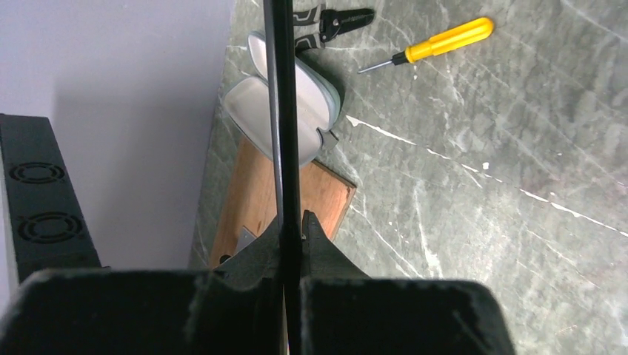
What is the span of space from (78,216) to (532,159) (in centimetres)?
40.0

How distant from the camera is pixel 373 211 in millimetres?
408

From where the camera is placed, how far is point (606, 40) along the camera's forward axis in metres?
0.257

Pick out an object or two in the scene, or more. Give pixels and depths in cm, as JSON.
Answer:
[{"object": "pale oval hinged case", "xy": [252, 111], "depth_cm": 49.1}, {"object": "yellow screwdriver", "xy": [444, 41], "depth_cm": 31.7}, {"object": "shaft", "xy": [285, 111], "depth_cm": 8.5}, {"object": "wooden board", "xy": [326, 195], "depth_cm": 43.6}]

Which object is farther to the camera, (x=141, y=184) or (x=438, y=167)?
(x=141, y=184)

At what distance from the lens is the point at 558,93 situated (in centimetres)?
27.9

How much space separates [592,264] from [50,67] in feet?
2.026

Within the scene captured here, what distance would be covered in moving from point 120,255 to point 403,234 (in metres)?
0.506

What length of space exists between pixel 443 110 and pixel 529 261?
0.173 metres

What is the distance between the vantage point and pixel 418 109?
0.358 metres

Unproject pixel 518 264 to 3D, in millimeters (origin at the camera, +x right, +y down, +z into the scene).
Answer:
(204, 84, 315)

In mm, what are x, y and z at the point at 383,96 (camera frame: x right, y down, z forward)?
(84, -99, 380)

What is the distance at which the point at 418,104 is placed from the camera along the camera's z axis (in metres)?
0.356

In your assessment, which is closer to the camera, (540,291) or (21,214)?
(21,214)

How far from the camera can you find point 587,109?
0.881 feet

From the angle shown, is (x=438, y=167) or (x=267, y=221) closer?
(x=438, y=167)

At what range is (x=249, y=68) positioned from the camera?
1.697 ft

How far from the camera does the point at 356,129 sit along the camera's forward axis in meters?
0.409
